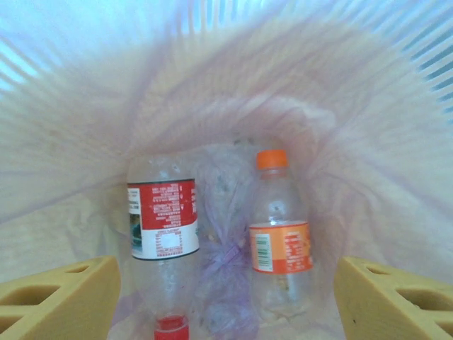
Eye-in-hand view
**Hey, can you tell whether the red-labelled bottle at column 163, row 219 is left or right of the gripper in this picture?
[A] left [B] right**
[A]

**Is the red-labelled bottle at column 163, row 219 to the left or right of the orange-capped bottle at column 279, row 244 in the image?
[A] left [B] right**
[A]

